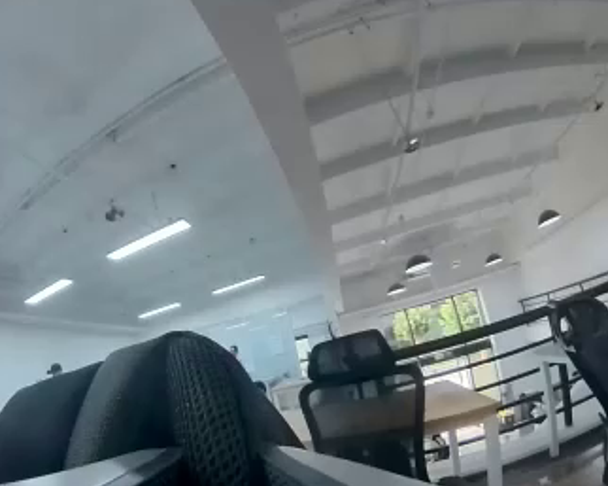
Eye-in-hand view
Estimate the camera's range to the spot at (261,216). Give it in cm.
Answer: Roughly 515.2 centimetres.
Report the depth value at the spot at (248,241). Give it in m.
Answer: The spot at (248,241) sits about 5.856 metres away.
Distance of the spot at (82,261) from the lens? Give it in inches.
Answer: Approximately 164.9 inches.
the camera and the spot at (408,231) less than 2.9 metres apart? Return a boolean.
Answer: false
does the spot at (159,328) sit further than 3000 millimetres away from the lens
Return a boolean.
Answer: true
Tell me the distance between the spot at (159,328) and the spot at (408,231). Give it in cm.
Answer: It comes to 618.5 centimetres.
